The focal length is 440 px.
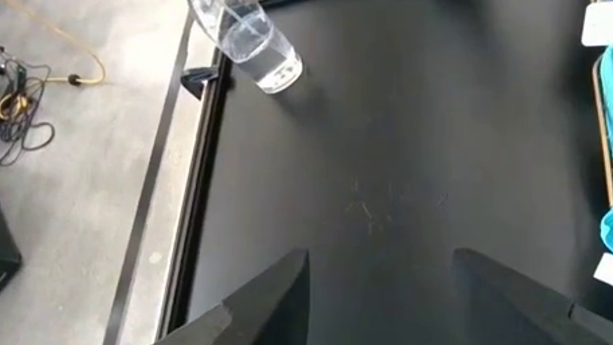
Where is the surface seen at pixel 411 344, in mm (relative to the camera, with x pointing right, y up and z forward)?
(112, -184, 451)

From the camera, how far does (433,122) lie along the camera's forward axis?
538 mm

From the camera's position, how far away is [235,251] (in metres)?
0.604

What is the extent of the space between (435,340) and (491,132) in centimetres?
24.6

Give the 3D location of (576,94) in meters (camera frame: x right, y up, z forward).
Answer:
(0.305, 0.088, 0.468)

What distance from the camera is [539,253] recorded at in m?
0.424

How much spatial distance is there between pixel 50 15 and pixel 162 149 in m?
1.700

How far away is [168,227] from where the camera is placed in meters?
1.824

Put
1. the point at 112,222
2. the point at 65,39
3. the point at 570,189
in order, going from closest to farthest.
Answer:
1. the point at 570,189
2. the point at 112,222
3. the point at 65,39

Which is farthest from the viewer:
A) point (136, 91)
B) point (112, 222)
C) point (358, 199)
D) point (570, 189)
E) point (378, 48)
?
point (136, 91)

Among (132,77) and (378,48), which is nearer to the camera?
(378,48)

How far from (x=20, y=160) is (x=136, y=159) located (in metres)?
0.876

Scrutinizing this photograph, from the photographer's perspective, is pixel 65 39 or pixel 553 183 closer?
pixel 553 183

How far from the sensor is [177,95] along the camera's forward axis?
2.123m

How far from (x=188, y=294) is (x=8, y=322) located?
191.5 cm

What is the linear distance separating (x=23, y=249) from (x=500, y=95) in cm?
237.4

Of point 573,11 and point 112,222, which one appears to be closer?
point 573,11

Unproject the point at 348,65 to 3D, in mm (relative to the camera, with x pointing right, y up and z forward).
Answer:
(62, 156, 637)

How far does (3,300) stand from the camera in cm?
211.6

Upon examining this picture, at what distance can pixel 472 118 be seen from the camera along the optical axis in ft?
1.692

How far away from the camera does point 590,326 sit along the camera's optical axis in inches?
2.42

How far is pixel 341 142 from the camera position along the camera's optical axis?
0.591m

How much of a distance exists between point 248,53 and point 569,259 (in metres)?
0.465
